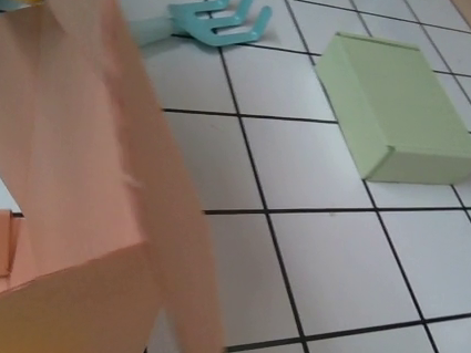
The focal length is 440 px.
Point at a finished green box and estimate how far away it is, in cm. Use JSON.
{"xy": [406, 133], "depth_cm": 36.6}
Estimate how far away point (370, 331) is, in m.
0.301
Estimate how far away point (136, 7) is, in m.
0.408
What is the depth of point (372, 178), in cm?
37.9
